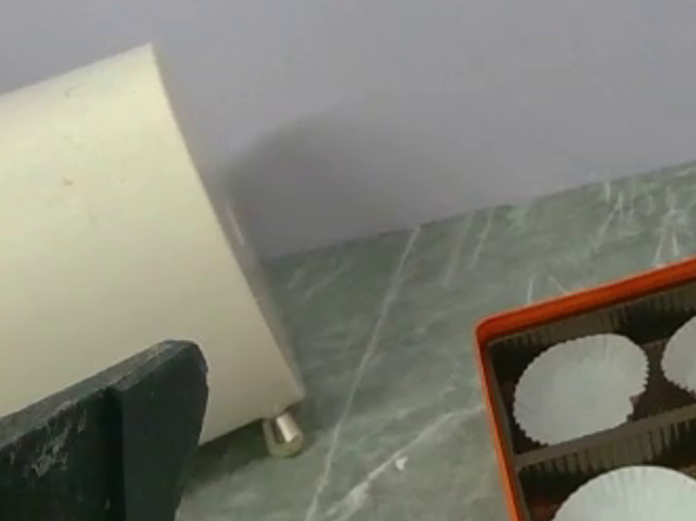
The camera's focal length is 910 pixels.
- Measure how far the spot at column 99, row 114 and the spot at column 120, row 177 are from each other. Answer in inches. Reply in plain English.
- A straight line from the spot at column 99, row 114 to the spot at column 120, row 177 would be 1.7 inches long.
- Which is nearer to the camera, would you say: the spot at column 257, row 99 or the spot at column 120, row 177? Reply in plain English.
- In the depth comparison of the spot at column 257, row 99 and the spot at column 120, row 177, the closer one is the spot at column 120, row 177.
- What's the depth of the spot at column 345, row 400 in this frame? Answer in inches. Reply in plain English.
- The z-distance from the camera to the spot at column 345, row 400 is 25.0 inches.
- Measure the straight-line distance from the spot at column 257, row 99 to the spot at column 230, row 259. Answer in inches. Reply in plain English.
- The spot at column 257, row 99 and the spot at column 230, row 259 sit about 10.2 inches from each other.
- Estimate the distance from the camera to the spot at column 99, row 114. Answer in inches. Reply in plain English.
- Relative to the camera, the spot at column 99, row 114 sits at a depth of 19.9 inches.
- Work out how far the spot at column 76, row 99 is from the camera's viewpoint. Answer in inches. Reply in plain English.
- The spot at column 76, row 99 is at a depth of 20.5 inches.
- Looking at this photo, what's the depth of the spot at column 230, row 259? Answer in inches. Reply in plain English.
- The spot at column 230, row 259 has a depth from the camera of 19.4 inches.
- How far off is the spot at column 381, row 59 from whoever took this picture? Answer in inches. Reply in plain English.
- Along the camera's viewing axis, the spot at column 381, row 59 is 27.3 inches out.
